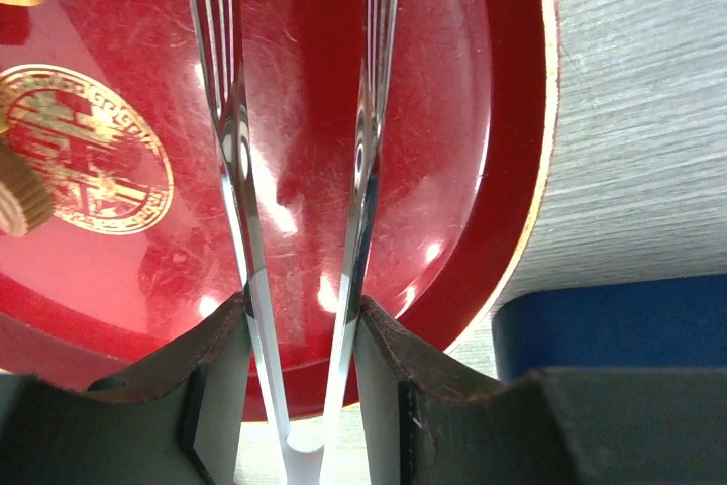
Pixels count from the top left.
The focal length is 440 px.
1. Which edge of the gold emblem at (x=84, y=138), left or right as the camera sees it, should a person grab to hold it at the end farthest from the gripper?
left
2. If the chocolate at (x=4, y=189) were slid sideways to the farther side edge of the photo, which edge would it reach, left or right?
right
